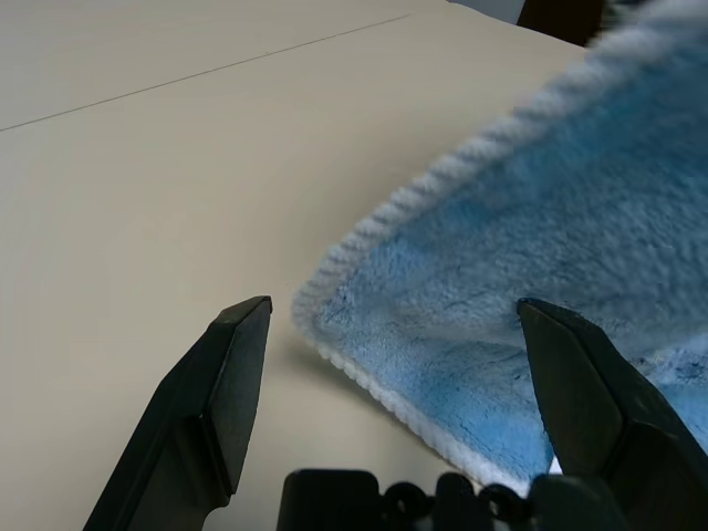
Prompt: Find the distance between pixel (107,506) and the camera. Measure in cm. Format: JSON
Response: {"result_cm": 6.1}

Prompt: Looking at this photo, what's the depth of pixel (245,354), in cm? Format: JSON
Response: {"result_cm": 10.2}

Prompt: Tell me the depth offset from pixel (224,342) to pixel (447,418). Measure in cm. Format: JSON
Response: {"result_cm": 8.7}

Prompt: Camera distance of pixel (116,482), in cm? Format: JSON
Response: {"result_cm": 6.4}

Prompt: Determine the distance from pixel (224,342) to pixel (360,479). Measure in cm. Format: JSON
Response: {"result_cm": 4.5}

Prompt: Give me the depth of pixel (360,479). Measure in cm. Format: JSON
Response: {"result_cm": 6.3}

